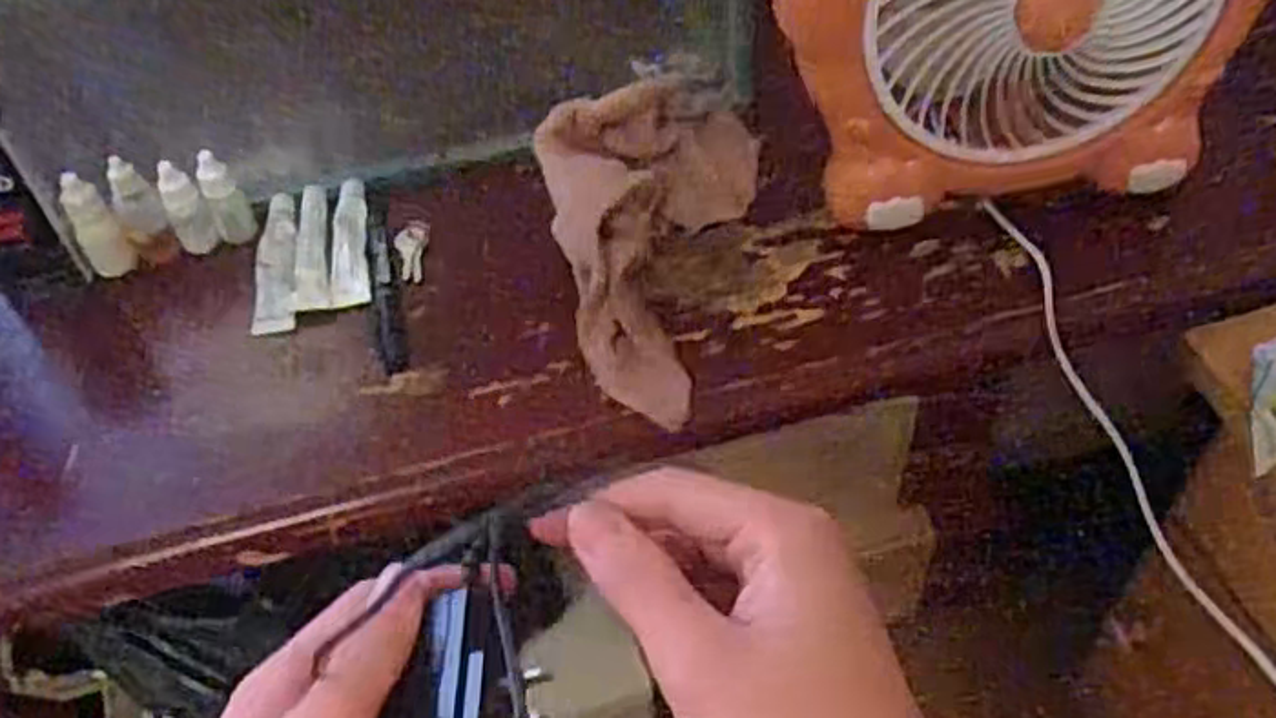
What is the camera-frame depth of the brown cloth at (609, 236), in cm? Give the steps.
Opposite edges: (662, 78), (662, 428)
Actual size across the view ≈ 18.8 cm
Apparent size = 428 - 78 = 350 px
Focal length ≈ 1130 px
Distance from the camera = focal length * actual size / apparent size = 1130 * 18.8 / 350 = 60.7 cm
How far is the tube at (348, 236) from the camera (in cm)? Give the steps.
Opposite edges: (350, 178), (350, 307)
Actual size across the view ≈ 7.5 cm
Apparent size = 307 - 178 = 129 px
Distance from the camera = focal length * actual size / apparent size = 1130 * 7.5 / 129 = 65.7 cm
